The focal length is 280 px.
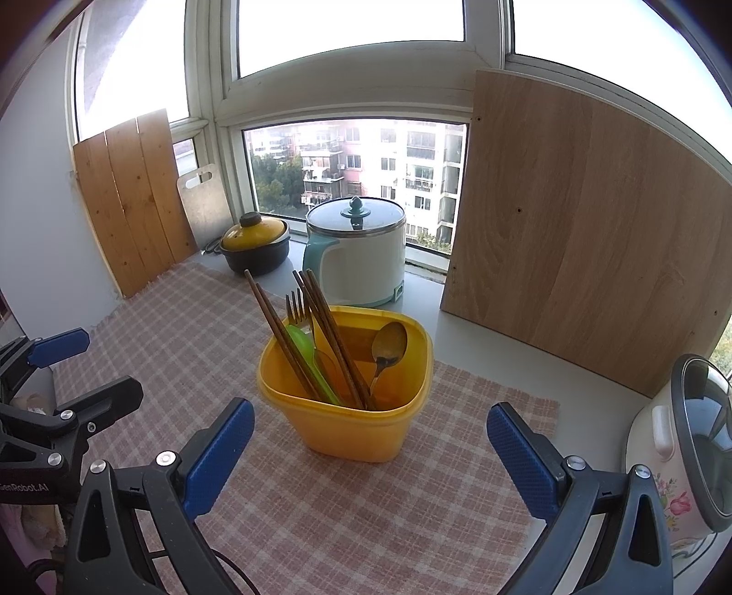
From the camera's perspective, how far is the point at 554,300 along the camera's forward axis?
1.207 feet

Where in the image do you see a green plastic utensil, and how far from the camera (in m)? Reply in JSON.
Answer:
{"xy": [310, 362], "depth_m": 0.269}

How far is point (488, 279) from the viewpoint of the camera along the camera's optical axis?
419mm

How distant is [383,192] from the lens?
1.888 ft

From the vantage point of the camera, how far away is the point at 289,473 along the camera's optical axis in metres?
0.282

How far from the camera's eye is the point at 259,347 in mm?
430

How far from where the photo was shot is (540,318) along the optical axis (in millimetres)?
393

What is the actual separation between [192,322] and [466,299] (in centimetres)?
51.5

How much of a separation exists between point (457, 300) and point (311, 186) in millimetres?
474

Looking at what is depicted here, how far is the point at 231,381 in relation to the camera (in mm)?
379

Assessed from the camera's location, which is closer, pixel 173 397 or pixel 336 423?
pixel 336 423

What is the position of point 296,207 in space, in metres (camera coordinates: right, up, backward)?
(-0.204, 0.313, -0.734)

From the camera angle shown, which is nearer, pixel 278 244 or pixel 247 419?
pixel 247 419

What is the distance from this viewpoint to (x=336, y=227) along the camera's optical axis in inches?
16.07

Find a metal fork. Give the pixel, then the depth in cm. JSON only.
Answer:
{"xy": [299, 311], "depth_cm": 27.6}

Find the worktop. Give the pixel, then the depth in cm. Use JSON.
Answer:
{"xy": [595, 403], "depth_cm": 32.4}

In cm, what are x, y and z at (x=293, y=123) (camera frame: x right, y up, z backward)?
(-18.6, 48.1, -55.6)

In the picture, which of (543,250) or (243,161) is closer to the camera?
(543,250)

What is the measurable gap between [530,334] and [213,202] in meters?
0.863

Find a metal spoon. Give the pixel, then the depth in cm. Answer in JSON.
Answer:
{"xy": [389, 348], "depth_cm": 28.4}

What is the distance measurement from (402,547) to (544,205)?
0.458 m
